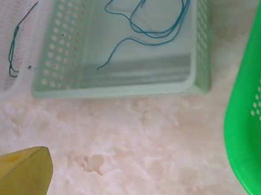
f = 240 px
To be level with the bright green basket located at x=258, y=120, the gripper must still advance 10.5 cm.
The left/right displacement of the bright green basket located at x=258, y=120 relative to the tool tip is 8.8 cm right.
